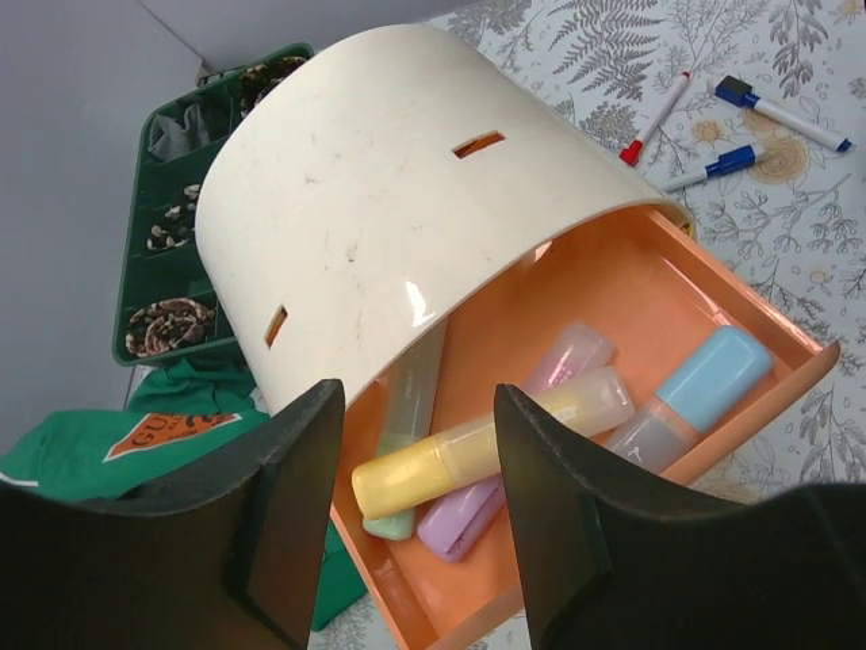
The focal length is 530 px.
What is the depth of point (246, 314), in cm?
25.3
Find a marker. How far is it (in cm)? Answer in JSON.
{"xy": [732, 88], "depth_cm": 41.0}
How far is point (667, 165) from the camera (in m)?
0.426
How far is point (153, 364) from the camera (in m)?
0.510
